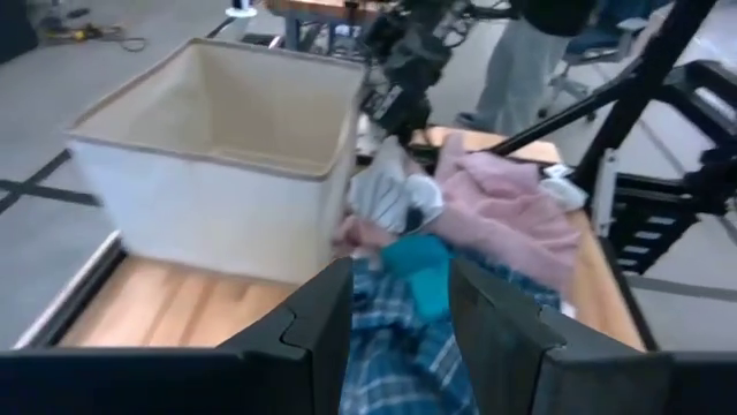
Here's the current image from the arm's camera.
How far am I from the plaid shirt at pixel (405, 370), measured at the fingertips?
About 0.305 m from the plaid shirt at pixel (405, 370).
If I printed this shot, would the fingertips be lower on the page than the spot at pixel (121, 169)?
Yes.
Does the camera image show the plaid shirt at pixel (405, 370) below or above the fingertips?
The plaid shirt at pixel (405, 370) appears below the fingertips in the camera image.
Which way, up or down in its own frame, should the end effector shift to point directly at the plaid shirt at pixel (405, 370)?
In the end effector's frame, pointing straight at the plaid shirt at pixel (405, 370) requires the gripper to move down.
